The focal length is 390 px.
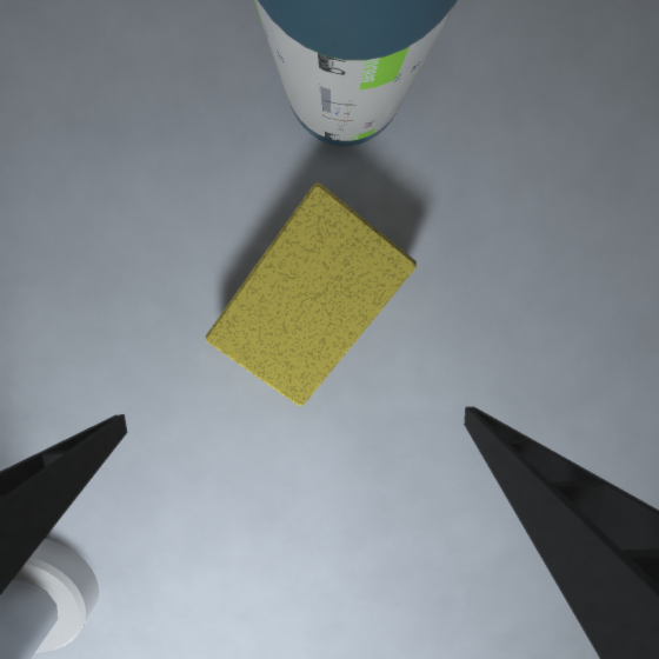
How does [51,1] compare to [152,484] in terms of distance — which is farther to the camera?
[152,484]

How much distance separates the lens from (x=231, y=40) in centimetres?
21.3

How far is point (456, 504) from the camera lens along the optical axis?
28.5cm

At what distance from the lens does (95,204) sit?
23.5cm

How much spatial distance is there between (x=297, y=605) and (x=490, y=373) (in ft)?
0.772

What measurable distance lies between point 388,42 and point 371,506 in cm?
27.5

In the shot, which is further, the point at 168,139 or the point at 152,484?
the point at 152,484

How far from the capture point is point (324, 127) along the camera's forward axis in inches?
7.55

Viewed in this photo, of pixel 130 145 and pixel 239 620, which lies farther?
pixel 239 620

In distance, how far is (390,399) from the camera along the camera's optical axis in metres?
0.265

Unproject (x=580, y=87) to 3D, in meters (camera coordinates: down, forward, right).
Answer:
(-0.134, 0.217, 0.140)

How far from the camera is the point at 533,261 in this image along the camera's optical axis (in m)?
0.241

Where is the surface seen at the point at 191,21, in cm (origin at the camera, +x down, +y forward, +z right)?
(-16.6, 21.1, -7.5)

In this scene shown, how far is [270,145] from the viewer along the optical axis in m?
0.226

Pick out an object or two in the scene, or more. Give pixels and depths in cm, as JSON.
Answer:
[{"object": "sponge", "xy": [310, 295], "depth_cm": 21.9}]

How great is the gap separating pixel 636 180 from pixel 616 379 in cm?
12.5

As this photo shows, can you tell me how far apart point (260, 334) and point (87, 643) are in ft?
1.030

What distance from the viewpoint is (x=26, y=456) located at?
27.8cm
